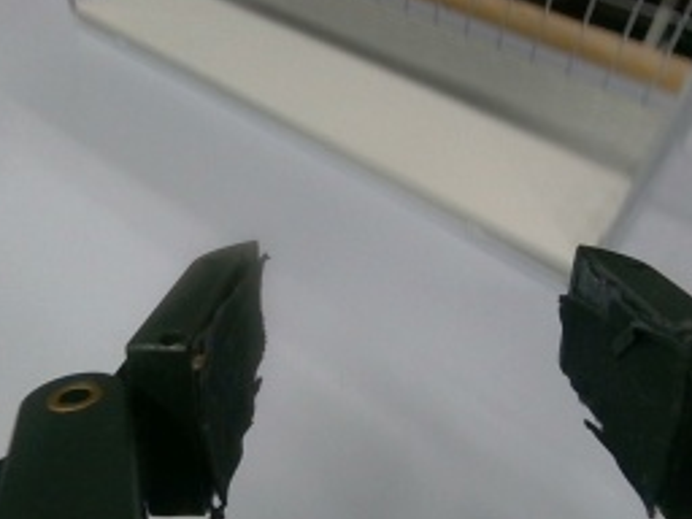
The spot at (582, 379) to the spot at (560, 85), how far? In centimeters, please. Roughly is fine. Say it as you would aloud.
Thirty-two centimetres

Which has the lower depth value, the spot at (582, 379) or the spot at (560, 85)?
The spot at (582, 379)

Can you tell how much farther the camera is from the spot at (458, 423) than from the spot at (663, 293)? In centimeters, please. Roughly is fine. Say it as you would aloud.
Fifteen centimetres

how far away is the spot at (579, 268) from the camera in this shot
In centimeters, please. Roughly is fine. Say it as you would aloud.
Ten centimetres

